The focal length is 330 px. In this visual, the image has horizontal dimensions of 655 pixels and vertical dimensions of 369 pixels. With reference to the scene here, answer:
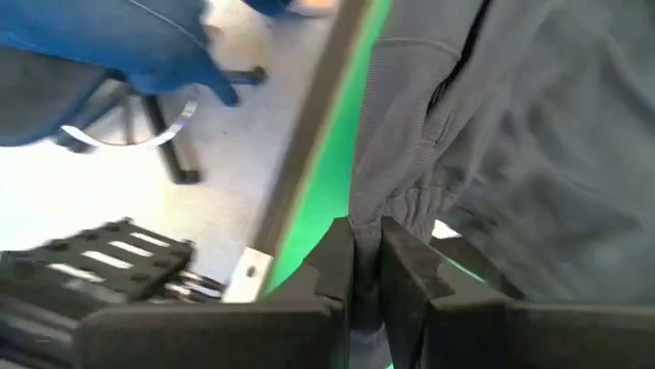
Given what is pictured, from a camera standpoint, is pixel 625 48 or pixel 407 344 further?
pixel 625 48

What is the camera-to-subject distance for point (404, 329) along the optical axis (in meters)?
0.07

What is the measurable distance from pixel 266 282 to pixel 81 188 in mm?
960

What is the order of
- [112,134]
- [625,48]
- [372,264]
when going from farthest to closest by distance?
[112,134] > [625,48] > [372,264]

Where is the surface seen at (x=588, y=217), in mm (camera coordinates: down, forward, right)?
(24, 240, 192)

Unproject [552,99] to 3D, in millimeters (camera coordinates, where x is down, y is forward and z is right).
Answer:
(-61, 235, 161)

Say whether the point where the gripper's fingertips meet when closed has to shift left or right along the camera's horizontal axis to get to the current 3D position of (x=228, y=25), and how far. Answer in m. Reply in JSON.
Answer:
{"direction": "left", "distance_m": 0.280}

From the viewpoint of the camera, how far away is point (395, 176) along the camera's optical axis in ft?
0.36

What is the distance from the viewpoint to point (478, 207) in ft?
0.82

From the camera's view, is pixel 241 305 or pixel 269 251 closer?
pixel 241 305

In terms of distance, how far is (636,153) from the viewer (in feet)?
0.76

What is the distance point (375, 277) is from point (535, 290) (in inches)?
8.57

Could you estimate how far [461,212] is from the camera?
0.835 ft

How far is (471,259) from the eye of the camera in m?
0.26

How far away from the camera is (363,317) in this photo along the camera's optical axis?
93 mm

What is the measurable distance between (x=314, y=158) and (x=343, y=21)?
11.8cm

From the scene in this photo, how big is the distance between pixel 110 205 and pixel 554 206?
109.3cm

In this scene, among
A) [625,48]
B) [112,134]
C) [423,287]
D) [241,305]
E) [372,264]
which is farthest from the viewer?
[112,134]

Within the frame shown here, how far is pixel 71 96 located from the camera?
0.47 metres

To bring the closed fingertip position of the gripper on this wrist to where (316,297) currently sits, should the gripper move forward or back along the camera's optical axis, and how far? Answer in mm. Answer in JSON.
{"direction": "back", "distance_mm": 50}

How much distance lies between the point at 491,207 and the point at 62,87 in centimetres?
55.9

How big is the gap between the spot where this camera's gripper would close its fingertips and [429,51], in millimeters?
68

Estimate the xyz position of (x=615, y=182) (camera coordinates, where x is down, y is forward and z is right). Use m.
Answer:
(-0.002, 0.234, 0.206)

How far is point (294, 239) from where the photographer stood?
0.29 m

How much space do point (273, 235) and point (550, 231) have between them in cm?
22.1

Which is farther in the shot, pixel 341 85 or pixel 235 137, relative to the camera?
pixel 235 137

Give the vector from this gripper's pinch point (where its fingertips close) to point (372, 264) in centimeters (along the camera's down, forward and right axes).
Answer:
(0.4, -1.7, 0.2)
